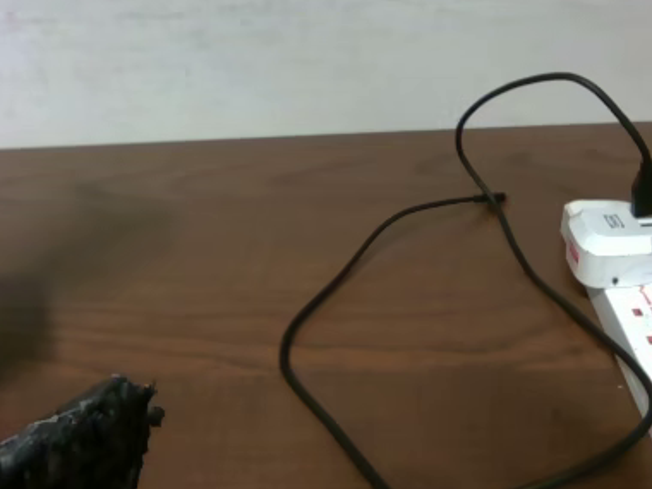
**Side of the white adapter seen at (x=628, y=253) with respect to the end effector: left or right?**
Right

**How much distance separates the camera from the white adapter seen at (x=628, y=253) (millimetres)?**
~324 mm

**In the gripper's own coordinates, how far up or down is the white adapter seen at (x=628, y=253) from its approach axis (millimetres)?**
87 mm down

